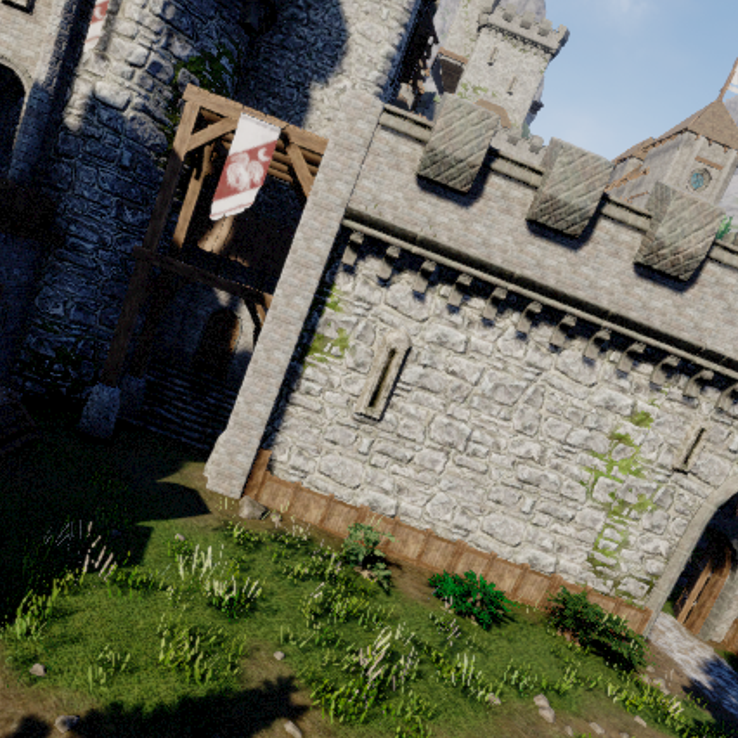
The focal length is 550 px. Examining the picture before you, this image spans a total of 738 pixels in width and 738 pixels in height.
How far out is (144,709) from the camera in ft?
22.0

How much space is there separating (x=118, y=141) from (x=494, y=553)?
1618 centimetres

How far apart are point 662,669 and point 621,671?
2.12m

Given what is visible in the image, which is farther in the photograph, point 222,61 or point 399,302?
point 222,61

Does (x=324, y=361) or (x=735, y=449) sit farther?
(x=735, y=449)

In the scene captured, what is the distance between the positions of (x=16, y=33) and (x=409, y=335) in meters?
13.8

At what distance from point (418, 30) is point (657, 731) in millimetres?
28020

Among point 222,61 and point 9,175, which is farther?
point 222,61

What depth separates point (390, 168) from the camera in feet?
46.9

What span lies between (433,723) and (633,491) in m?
9.90

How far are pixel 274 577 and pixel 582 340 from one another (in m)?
10.3

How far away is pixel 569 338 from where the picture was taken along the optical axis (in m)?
15.8

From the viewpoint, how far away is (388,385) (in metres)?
15.3

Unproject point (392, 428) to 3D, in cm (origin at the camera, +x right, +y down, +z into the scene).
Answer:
(59, 170, 1554)

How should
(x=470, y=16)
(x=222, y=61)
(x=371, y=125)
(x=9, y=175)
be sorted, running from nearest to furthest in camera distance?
(x=371, y=125) < (x=9, y=175) < (x=222, y=61) < (x=470, y=16)

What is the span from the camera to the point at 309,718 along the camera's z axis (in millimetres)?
8053

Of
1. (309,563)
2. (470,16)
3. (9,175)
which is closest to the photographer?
(309,563)

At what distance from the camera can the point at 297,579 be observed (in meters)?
11.8

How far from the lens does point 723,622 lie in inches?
791

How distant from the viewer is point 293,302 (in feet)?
47.2

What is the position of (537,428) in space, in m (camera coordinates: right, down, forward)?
(4.62, 1.72, 15.97)

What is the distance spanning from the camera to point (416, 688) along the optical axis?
10.0m

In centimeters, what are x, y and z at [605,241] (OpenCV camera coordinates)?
(589, -316, 1507)
